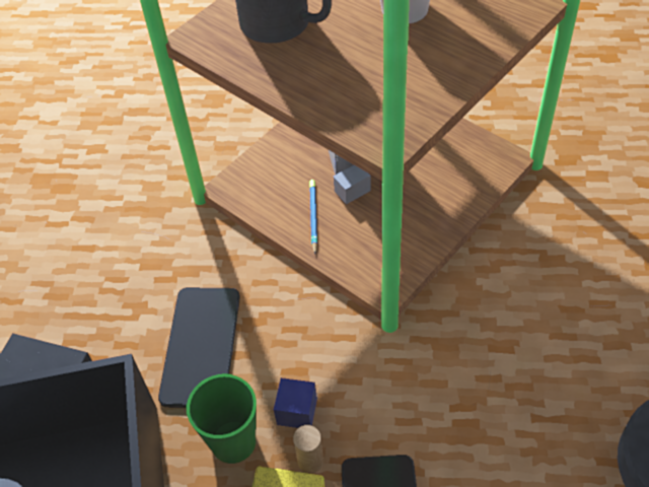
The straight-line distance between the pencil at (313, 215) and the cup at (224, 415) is 27.9cm.
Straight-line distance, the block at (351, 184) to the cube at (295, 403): 29.6cm.
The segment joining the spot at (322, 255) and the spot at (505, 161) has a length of 27.4cm.
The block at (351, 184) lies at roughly 103.7cm from the camera.
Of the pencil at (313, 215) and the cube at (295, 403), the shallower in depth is the cube.
